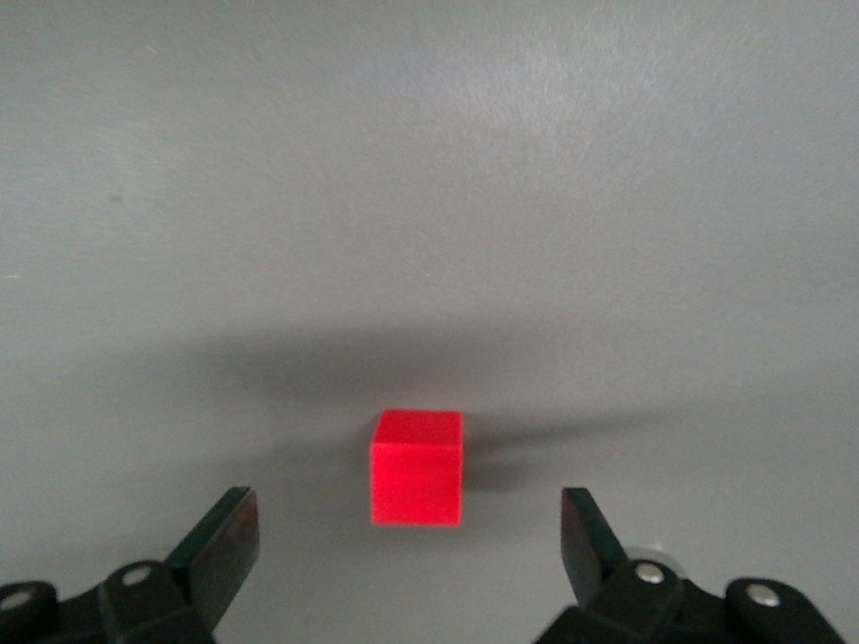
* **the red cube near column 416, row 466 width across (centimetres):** 3.5
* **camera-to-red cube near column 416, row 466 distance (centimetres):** 19.4
